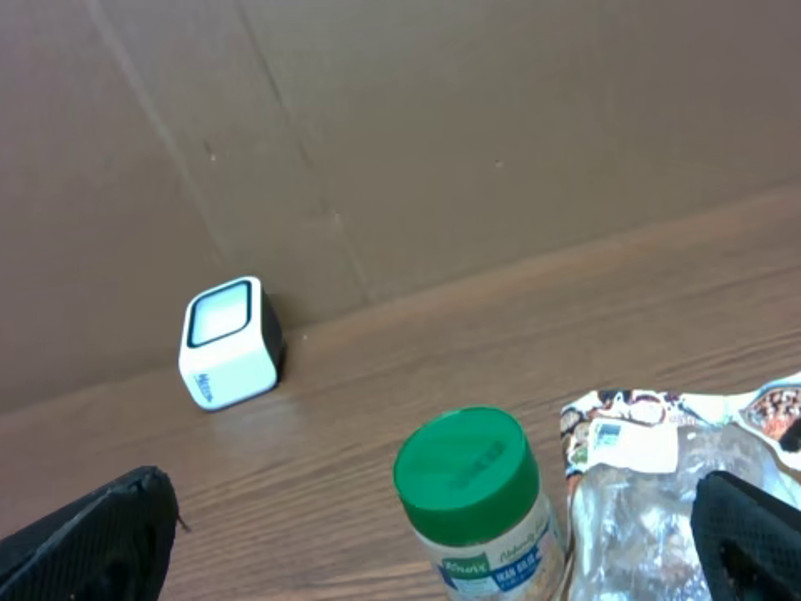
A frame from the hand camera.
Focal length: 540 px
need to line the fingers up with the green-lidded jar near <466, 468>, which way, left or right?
right
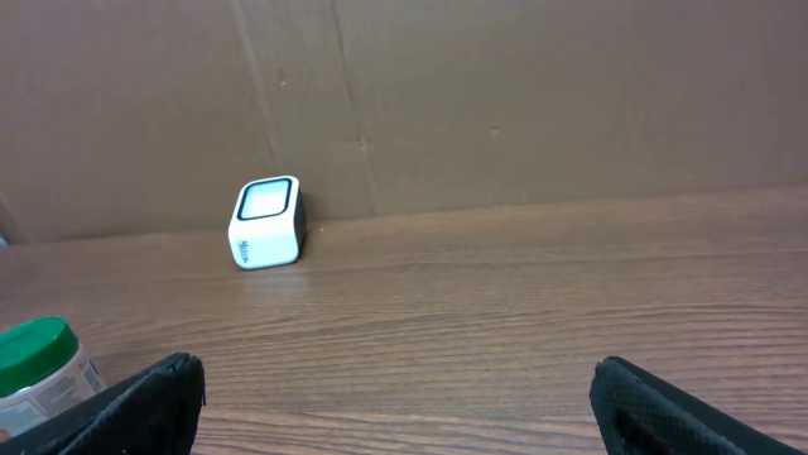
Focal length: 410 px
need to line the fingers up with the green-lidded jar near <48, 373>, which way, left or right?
left
